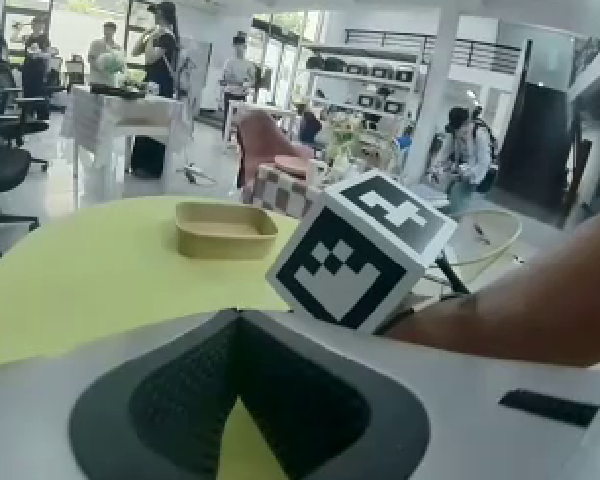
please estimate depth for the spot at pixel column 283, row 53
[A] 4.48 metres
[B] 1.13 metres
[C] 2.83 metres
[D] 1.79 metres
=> [A] 4.48 metres
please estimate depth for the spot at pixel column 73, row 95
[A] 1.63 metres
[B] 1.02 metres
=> [A] 1.63 metres
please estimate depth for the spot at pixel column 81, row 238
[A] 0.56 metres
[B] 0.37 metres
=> [B] 0.37 metres
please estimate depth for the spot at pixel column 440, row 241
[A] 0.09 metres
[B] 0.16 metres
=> [B] 0.16 metres
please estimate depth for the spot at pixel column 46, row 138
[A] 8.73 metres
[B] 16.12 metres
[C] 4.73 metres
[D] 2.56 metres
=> [D] 2.56 metres
